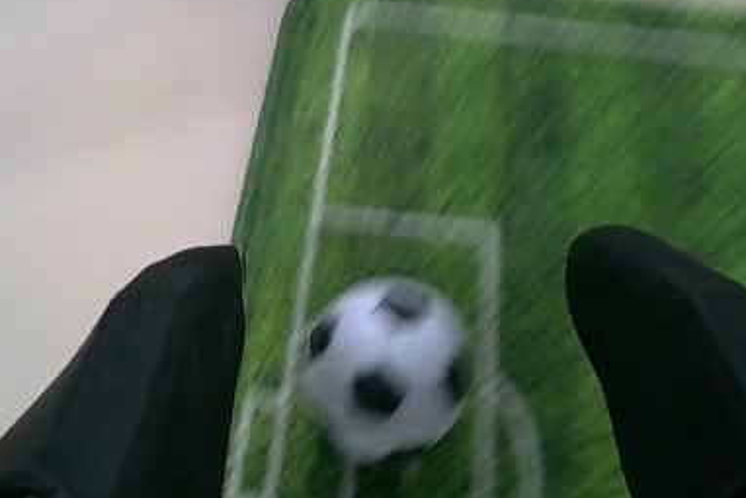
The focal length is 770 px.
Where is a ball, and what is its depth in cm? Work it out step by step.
Location: (383, 372)
Edges: (383, 280), (383, 457)
Span in the image = 457 - 280 = 177 px
Physical span: about 2.4 cm
Depth = focal length * physical span / span in the image = 770 * 2.4 / 177 = 10.4 cm
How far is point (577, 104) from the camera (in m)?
0.14
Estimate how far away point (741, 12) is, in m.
0.16
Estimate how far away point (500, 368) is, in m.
0.12
